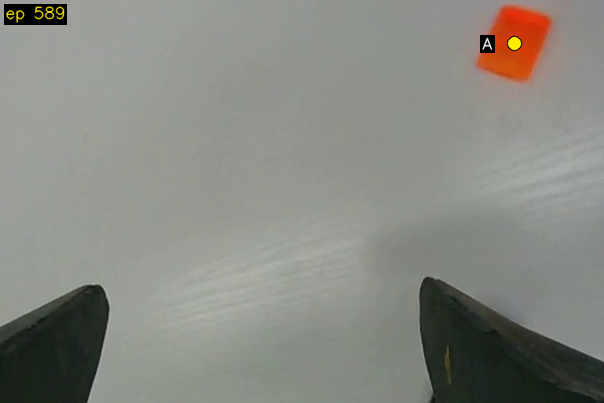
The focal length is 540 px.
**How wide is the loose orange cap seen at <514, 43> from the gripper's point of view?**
About 2.7 cm.

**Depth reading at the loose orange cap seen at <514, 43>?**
About 26.5 cm.

